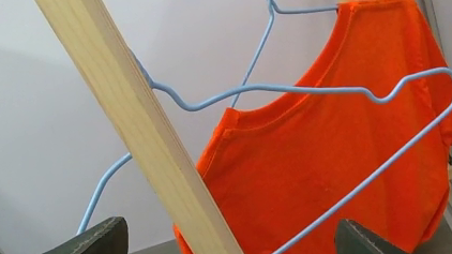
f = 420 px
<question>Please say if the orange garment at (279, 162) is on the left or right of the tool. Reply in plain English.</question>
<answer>Going by the photo, right.</answer>
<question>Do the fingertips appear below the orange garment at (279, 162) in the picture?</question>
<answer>Yes.</answer>
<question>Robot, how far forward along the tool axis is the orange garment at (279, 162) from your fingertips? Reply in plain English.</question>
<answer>Looks like 19.6 centimeters.</answer>
